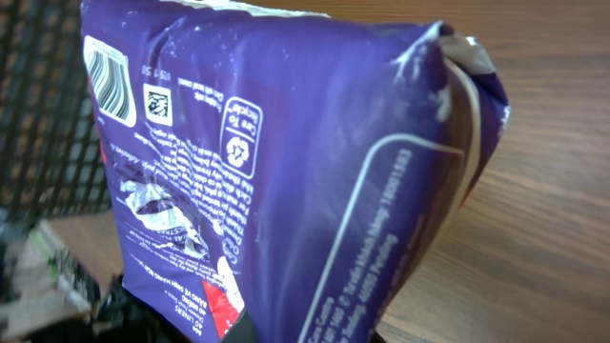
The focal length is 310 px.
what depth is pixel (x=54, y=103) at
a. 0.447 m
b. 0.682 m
a
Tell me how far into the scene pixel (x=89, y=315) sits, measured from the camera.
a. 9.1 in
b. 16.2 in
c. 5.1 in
b
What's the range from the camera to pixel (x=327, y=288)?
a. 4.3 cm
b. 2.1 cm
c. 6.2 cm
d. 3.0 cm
c
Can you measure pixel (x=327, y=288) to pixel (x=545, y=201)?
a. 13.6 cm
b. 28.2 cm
b
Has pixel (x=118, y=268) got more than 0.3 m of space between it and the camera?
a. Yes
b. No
a
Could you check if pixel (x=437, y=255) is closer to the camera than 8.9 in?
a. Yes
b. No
b
